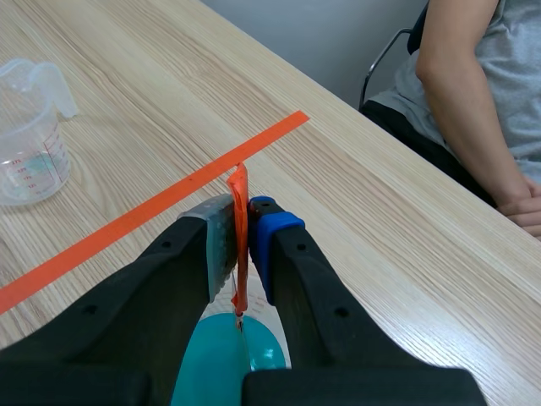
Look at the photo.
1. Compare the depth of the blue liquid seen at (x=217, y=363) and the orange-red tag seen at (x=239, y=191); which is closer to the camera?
the orange-red tag
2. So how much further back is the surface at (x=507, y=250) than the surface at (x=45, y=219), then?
4.8 cm
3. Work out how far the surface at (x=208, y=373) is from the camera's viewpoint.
22.6 cm
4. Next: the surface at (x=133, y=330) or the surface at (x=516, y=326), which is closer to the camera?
the surface at (x=133, y=330)
